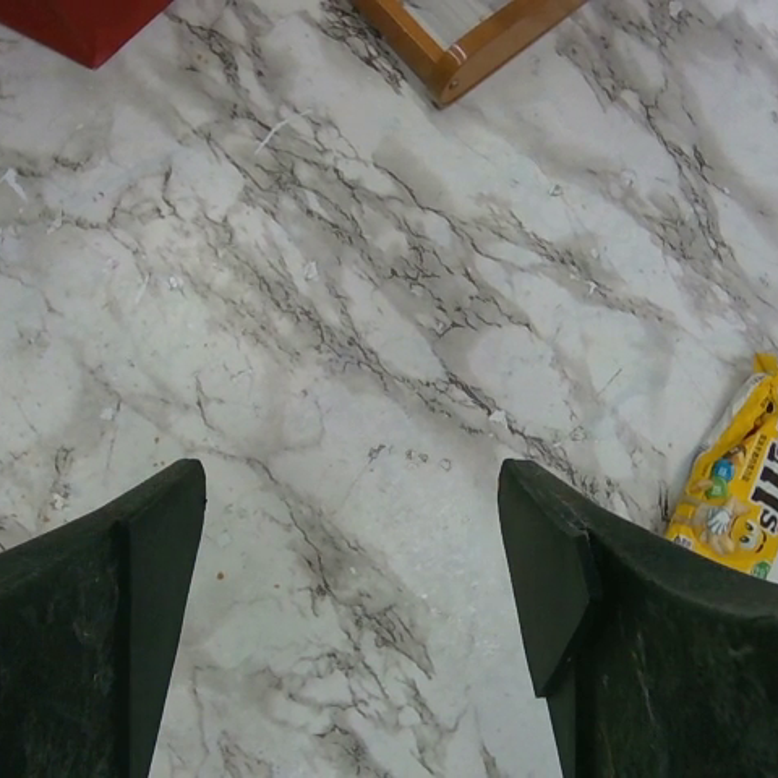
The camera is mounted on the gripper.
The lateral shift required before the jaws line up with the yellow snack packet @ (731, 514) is 18.0 cm right.
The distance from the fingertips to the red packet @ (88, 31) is 29.9 cm.
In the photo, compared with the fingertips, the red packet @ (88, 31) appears higher.
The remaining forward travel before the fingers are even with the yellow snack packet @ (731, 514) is 6.7 cm.
